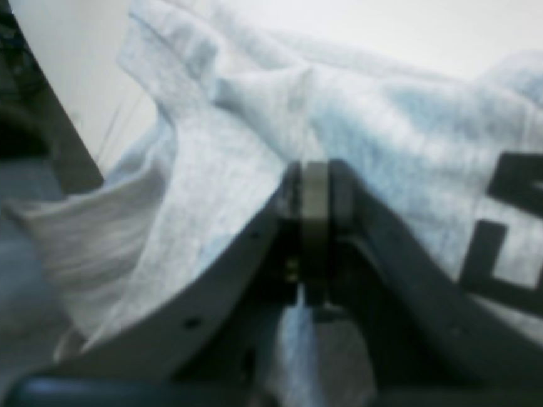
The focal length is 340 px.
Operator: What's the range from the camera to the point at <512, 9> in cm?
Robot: 12.1
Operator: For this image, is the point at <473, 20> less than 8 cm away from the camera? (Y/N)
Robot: N
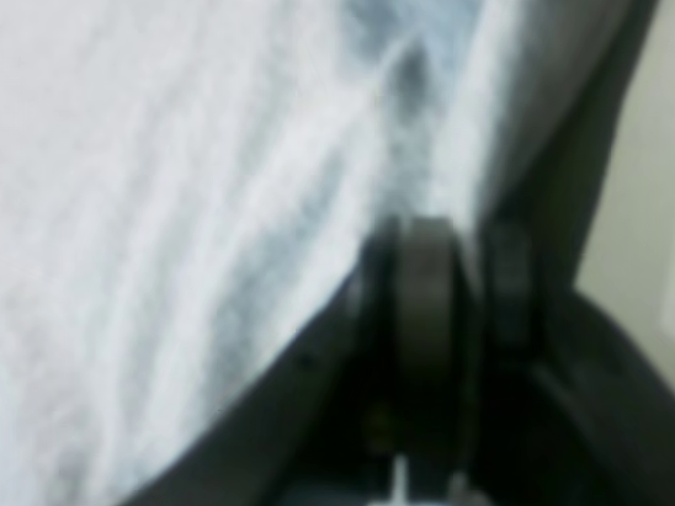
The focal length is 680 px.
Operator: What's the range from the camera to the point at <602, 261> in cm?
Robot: 10.2
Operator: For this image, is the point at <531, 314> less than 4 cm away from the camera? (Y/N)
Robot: N
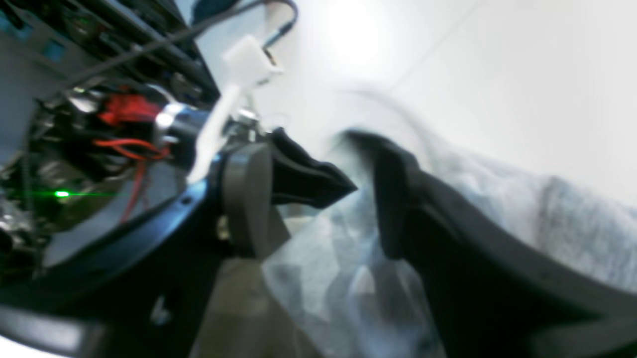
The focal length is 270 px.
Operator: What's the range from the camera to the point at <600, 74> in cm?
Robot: 18.0
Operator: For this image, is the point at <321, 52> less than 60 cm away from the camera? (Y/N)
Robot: Y
